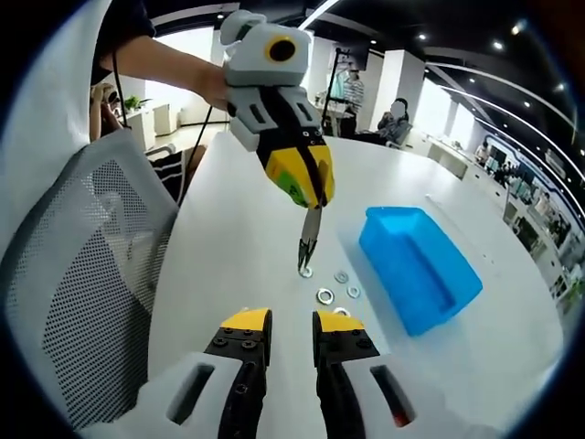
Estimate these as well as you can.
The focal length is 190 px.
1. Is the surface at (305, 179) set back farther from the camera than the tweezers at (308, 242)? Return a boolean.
False
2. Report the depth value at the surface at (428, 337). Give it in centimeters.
14.8
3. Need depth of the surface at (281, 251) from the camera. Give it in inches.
9.0
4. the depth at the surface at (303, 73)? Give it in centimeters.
14.4
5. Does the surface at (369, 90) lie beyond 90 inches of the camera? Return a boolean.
True
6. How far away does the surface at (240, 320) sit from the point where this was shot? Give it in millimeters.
88
